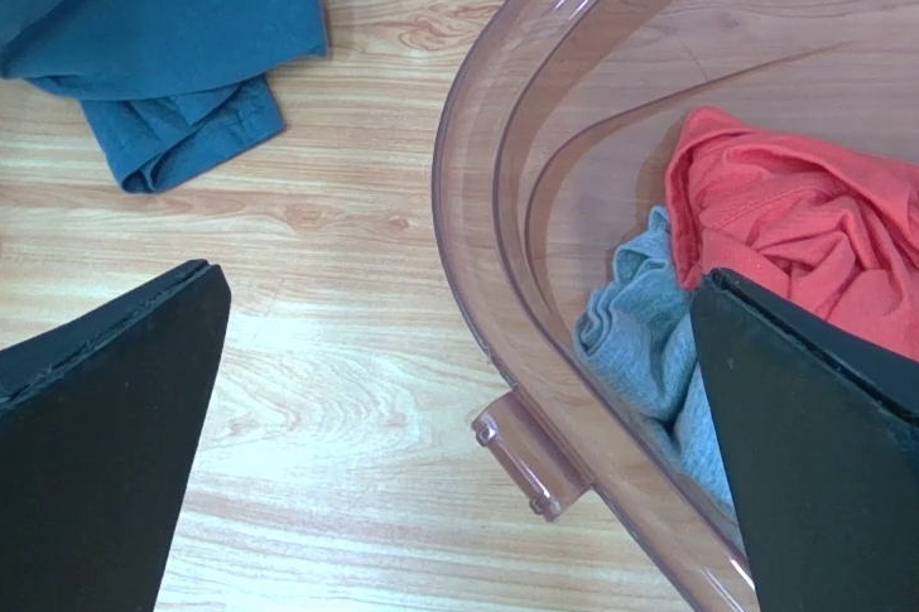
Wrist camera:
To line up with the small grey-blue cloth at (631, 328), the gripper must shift right.
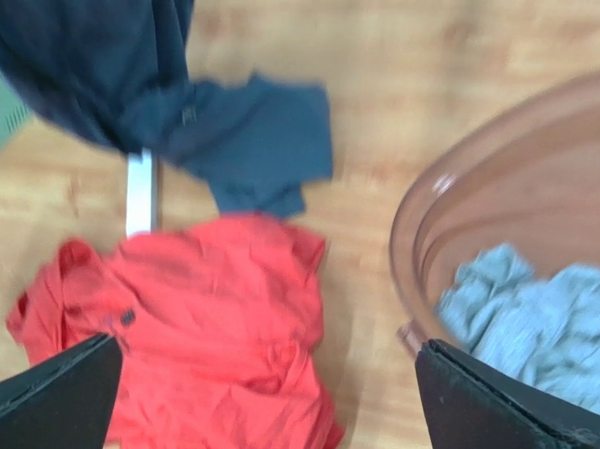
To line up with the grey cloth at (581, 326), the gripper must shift right.
